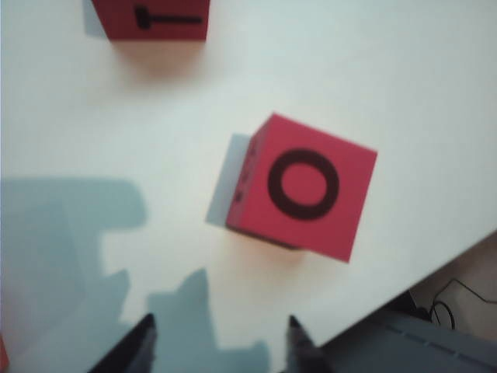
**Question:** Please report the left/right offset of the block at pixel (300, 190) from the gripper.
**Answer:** 2.8 centimeters right or so.

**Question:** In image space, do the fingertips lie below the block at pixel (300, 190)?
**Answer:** Yes.

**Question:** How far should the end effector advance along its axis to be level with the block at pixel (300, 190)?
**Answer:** The block at pixel (300, 190) is 6.3 centimeters ahead.

